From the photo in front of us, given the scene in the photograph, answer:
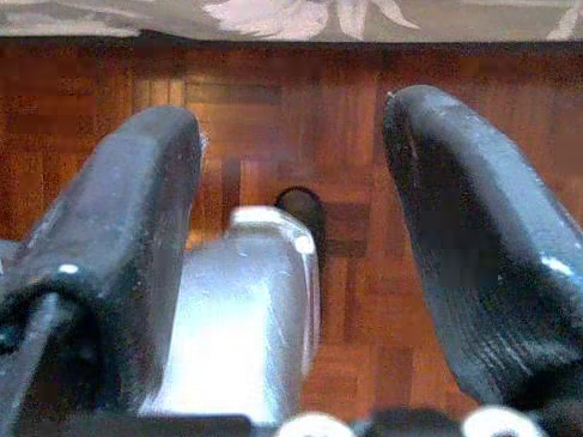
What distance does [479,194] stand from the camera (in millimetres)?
63

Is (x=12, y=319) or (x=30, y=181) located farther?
(x=30, y=181)

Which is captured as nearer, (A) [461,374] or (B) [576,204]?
(A) [461,374]

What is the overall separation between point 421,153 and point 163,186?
0.140 feet

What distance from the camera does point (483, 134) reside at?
0.07 meters

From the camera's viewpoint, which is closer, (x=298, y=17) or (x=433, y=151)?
(x=433, y=151)

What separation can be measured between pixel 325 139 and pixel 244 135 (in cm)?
11.0

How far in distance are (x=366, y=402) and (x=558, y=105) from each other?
19.24 inches

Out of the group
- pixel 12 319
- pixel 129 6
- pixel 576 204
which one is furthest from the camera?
pixel 576 204

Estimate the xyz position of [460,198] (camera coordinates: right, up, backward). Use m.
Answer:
(0.024, 0.003, -0.067)

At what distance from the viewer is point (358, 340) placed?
2.285ft

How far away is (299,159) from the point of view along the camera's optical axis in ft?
2.14

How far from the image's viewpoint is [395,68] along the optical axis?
2.024 ft

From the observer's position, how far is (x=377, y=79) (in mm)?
622

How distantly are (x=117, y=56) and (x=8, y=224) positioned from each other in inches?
11.87

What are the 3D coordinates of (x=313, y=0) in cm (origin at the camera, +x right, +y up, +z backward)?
(1.6, 17.0, -36.3)

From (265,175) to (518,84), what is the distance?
0.36 metres

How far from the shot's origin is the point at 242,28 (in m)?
0.42

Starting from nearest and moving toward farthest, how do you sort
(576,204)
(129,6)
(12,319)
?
1. (12,319)
2. (129,6)
3. (576,204)

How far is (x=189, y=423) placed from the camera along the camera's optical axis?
0.05m

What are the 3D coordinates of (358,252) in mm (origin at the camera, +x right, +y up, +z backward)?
(92, -47, -671)

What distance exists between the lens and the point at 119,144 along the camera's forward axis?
69 mm

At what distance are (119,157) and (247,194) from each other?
1.979 feet
